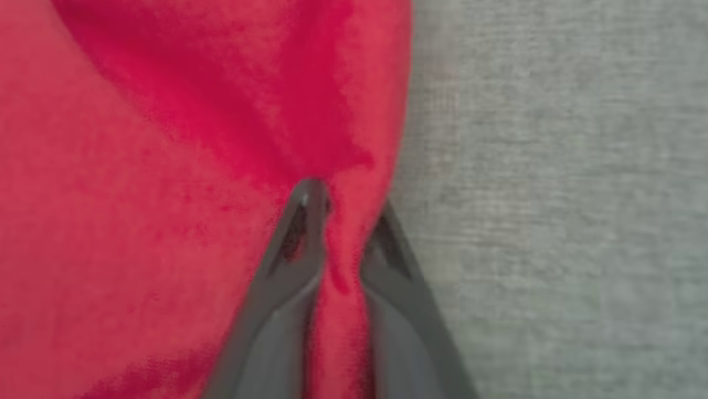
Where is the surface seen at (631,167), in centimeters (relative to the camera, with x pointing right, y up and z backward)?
(4.9, 0.6, -9.9)

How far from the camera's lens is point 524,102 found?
4.21 inches

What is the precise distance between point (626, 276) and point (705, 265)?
0.012 meters

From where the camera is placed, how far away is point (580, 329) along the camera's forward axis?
0.292 ft

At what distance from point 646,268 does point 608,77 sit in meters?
0.038

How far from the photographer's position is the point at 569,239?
95 mm

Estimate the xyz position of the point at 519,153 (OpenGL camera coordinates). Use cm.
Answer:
(3.1, 0.9, -10.3)

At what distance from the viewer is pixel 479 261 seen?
9.5 cm

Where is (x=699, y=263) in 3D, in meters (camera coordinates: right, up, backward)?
(0.055, -0.010, -0.091)

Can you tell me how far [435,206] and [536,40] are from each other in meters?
0.043

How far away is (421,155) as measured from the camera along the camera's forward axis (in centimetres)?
10.5

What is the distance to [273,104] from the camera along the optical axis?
0.336ft

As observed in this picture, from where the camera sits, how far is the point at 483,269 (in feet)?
0.311

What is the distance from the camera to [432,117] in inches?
4.26

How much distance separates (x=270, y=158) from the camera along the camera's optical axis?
0.105 metres

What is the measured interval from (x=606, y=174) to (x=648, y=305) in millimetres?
23

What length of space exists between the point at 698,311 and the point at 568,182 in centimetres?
2.7

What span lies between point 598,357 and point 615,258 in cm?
1.6
